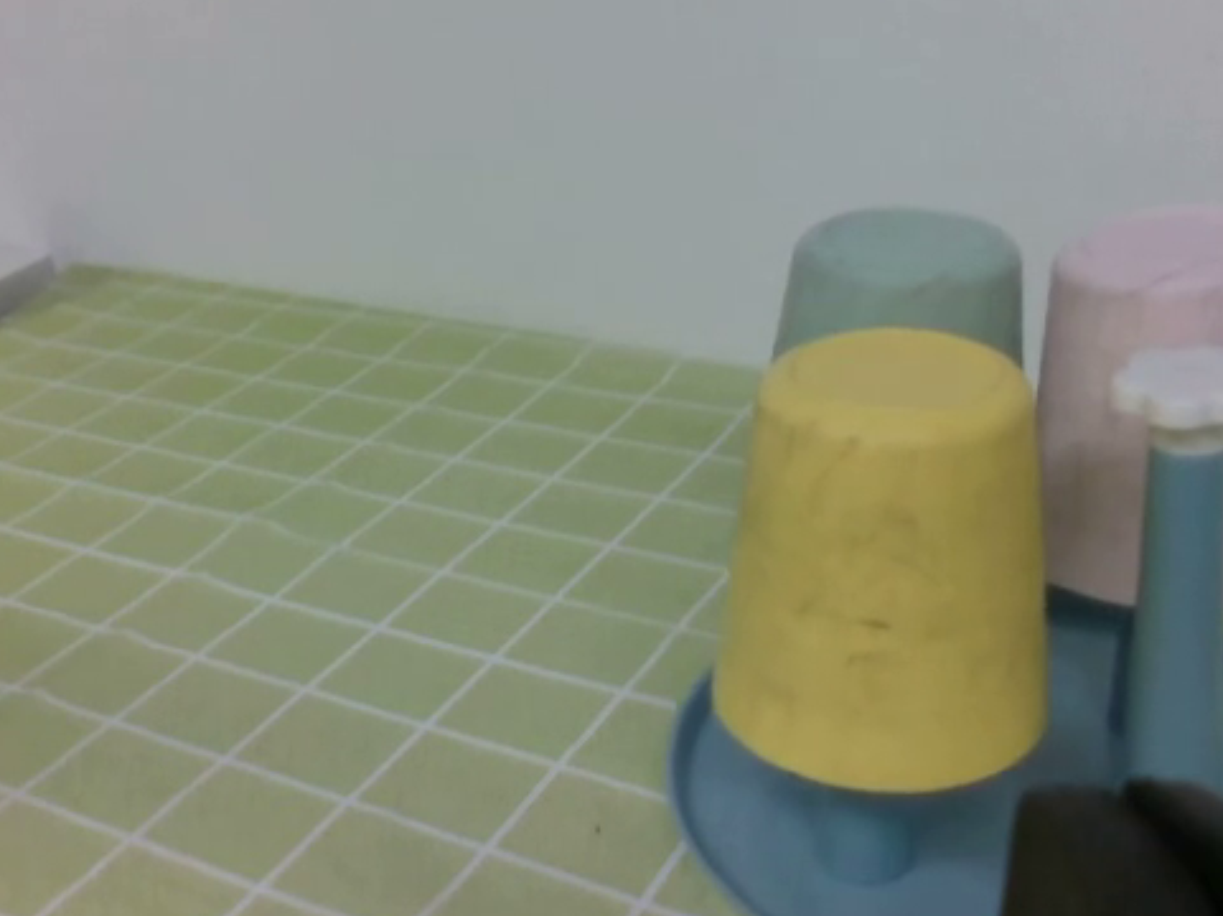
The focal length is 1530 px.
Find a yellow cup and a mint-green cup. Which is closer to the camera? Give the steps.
Yellow cup: pixel (888, 563), depth ≈ 32.5 cm
Mint-green cup: pixel (896, 291), depth ≈ 37.8 cm
Comparison: 32.5 < 37.8
Closer: yellow cup
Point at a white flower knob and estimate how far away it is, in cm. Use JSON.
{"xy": [1193, 393], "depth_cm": 31.0}
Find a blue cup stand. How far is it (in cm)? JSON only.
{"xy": [896, 912], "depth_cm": 38.3}
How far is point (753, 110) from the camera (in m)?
0.653
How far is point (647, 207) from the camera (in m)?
0.707
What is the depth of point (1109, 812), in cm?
10.6
